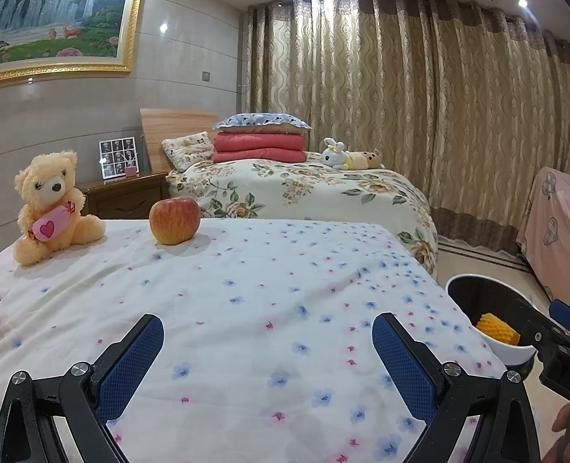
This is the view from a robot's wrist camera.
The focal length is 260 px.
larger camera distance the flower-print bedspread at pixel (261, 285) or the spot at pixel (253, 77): the spot at pixel (253, 77)
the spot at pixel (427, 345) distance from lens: 0.20 m
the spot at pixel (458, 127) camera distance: 1.55 m
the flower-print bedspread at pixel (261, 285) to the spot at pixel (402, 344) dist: 0.23 m
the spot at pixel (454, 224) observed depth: 1.78 m
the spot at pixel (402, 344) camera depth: 0.08 m
